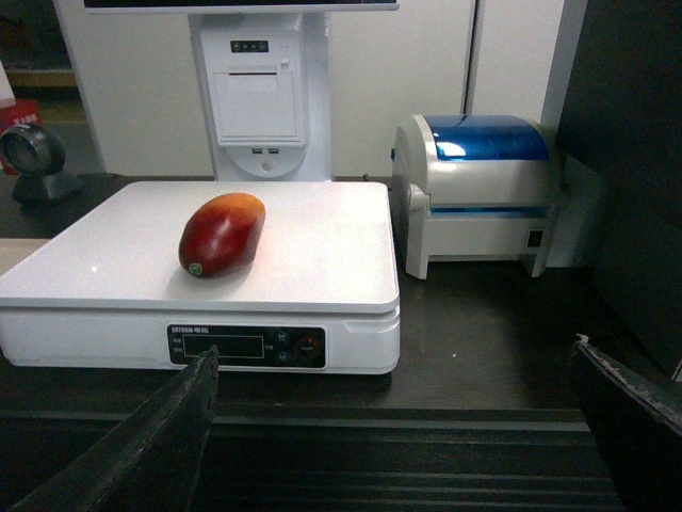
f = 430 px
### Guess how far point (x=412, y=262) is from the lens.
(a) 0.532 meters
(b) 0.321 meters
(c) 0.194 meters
(a)

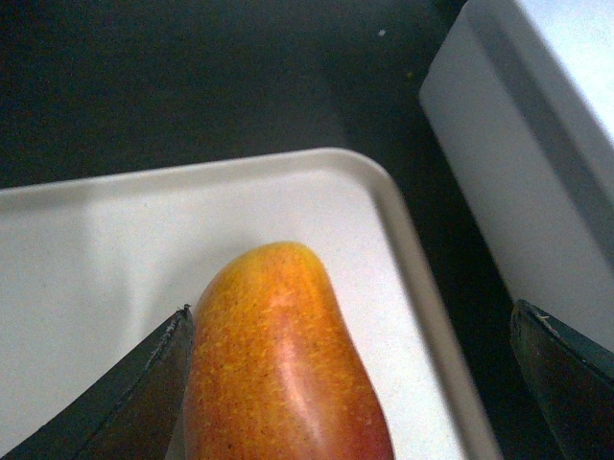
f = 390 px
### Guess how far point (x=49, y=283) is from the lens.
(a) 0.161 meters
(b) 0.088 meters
(a)

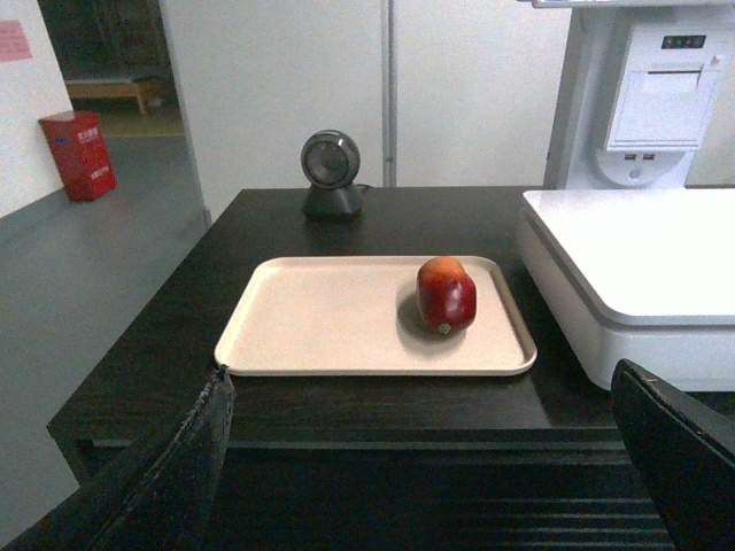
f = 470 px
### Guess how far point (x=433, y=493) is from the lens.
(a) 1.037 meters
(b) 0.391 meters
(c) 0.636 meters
(b)

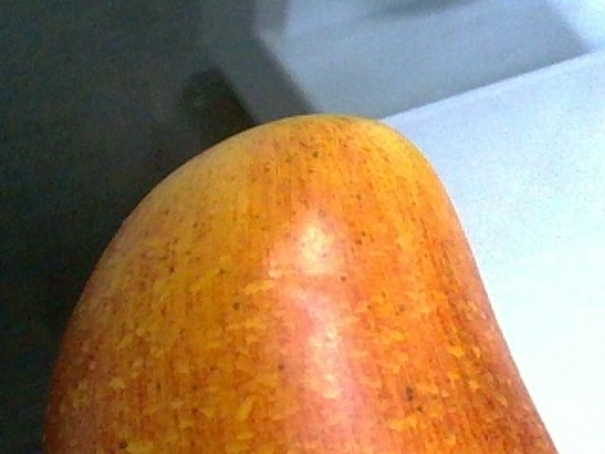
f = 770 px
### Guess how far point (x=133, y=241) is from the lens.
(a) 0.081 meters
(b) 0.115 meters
(a)

